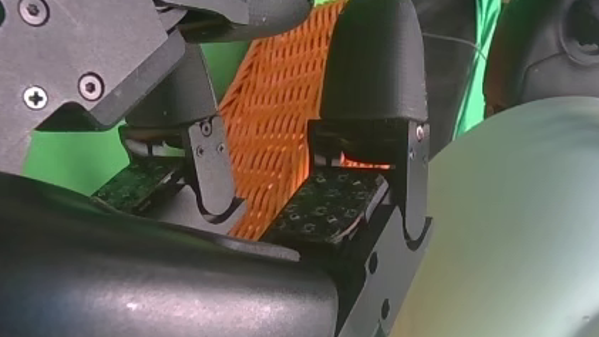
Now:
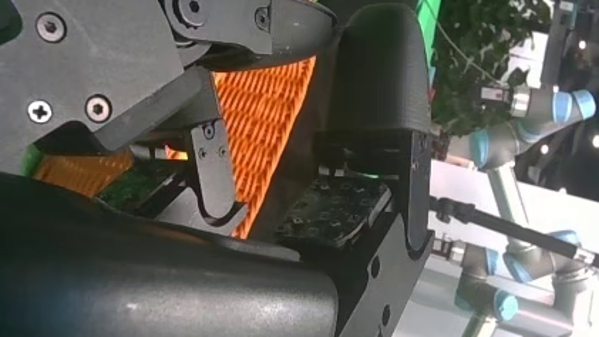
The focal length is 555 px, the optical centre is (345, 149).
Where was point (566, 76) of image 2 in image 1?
out of view
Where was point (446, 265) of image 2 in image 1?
hidden
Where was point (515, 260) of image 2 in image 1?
hidden
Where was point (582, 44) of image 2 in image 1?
out of view
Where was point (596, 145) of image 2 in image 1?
out of view
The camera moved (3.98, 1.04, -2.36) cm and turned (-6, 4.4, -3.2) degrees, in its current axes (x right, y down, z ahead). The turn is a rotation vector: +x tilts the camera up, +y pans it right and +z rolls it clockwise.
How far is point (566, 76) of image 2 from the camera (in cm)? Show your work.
In image 1: out of view, so can't triangulate
Estimated depth ≈ 498.7 cm
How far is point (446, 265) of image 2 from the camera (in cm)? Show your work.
In image 1: hidden, so can't triangulate
Estimated depth ≈ 155.3 cm
